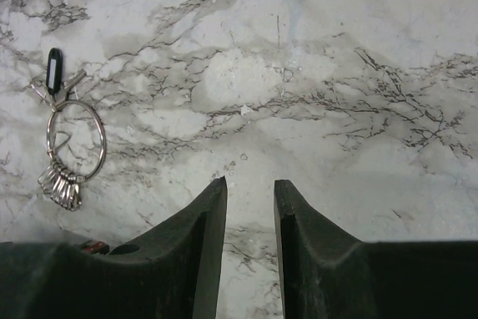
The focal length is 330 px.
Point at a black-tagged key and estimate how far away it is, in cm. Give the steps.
Position in the image: (55, 67)
Endpoints: (52, 95), (56, 49)
Apparent span = √((56 − 52)² + (95 − 49)²) = 46 px
Physical span ≈ 4.7 cm
Depth = focal length × physical span / apparent span = 330 × 4.7 / 46 = 33.7 cm
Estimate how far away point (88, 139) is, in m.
0.33
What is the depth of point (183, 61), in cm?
27.5
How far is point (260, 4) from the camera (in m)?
0.24
